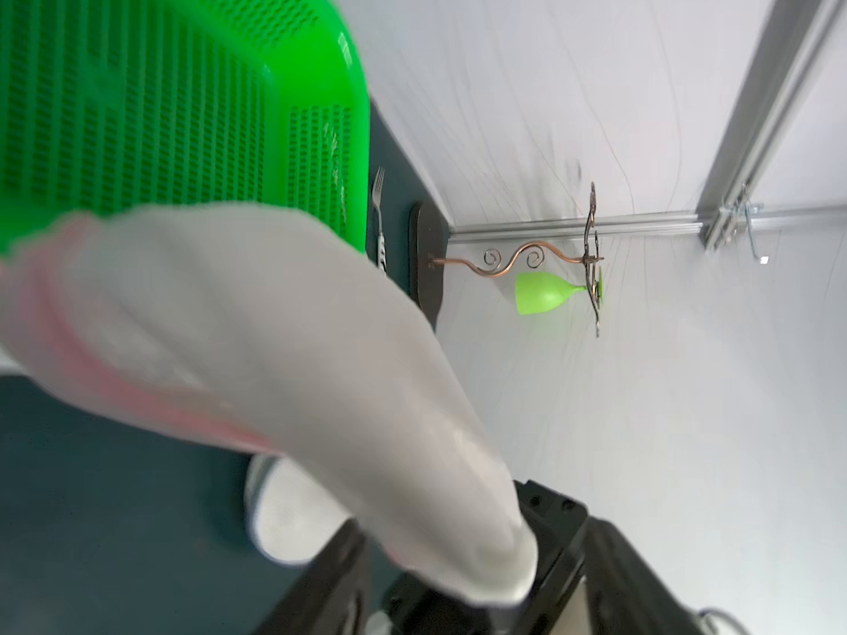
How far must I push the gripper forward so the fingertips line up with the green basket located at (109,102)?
24.6 cm.
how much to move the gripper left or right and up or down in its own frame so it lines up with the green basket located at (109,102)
26.0 cm left; 9.7 cm up.
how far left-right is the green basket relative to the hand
26.0 cm left.
